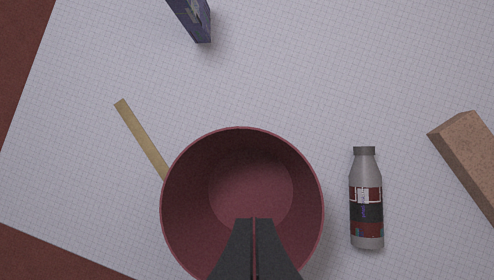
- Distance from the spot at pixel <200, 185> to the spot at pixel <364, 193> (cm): 23.3 cm
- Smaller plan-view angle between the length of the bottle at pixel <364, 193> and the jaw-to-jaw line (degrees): 90 degrees
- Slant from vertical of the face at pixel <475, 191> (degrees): 0 degrees
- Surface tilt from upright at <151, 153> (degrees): 90 degrees
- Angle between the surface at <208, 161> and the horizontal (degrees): 80 degrees
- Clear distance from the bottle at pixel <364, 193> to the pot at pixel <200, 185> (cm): 7.1 cm
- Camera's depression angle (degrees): 85 degrees
